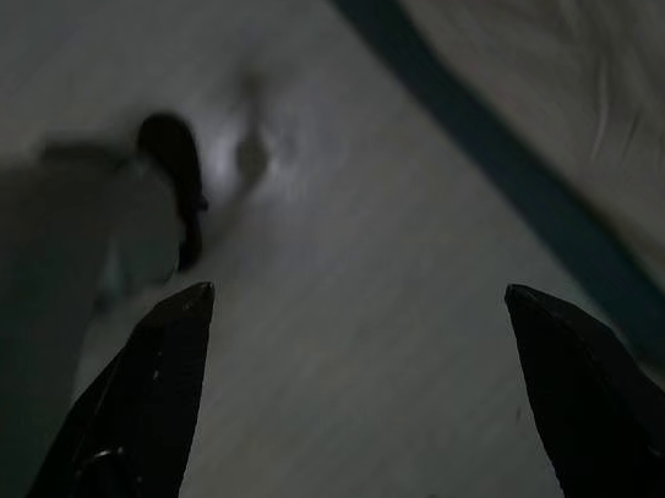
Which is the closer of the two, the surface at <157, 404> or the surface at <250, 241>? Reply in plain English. Of the surface at <157, 404> and the surface at <250, 241>, the camera is closer to the surface at <157, 404>.
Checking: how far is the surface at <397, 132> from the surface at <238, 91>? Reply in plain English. Between the surface at <397, 132> and the surface at <238, 91>, the distance is 198 mm.
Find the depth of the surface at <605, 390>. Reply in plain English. Along the camera's viewing axis, the surface at <605, 390> is 78 mm out.
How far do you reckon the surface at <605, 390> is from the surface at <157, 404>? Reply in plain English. The direct distance between the surface at <605, 390> and the surface at <157, 404> works out to 69 mm.
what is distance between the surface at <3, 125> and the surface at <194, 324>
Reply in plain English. The distance separating the surface at <3, 125> and the surface at <194, 324> is roughly 596 mm.
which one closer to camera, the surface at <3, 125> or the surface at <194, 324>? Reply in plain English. Comparing the surface at <3, 125> and the surface at <194, 324>, the smaller distance from the camera belongs to the surface at <194, 324>.
